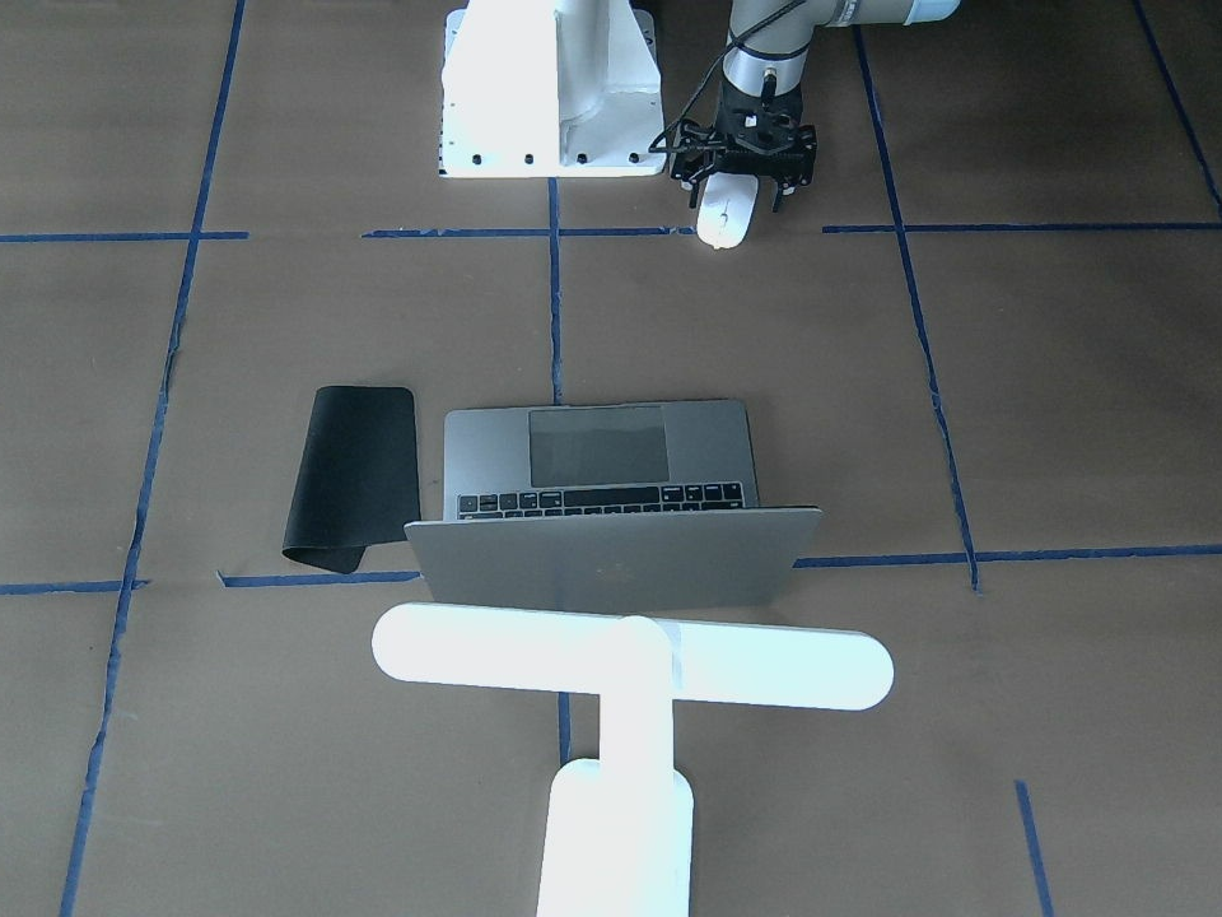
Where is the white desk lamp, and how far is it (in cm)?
(619, 831), 42.2 cm
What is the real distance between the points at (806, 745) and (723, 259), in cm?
53.4
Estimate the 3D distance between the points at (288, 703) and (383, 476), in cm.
22.6
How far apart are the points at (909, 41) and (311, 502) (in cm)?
94.1
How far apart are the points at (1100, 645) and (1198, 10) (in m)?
0.94
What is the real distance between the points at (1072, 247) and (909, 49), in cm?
34.5
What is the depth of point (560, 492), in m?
0.85
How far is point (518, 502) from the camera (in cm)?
85.3
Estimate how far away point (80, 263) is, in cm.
95.9
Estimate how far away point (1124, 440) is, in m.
0.92
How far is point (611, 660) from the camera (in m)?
0.46
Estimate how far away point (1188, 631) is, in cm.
84.2
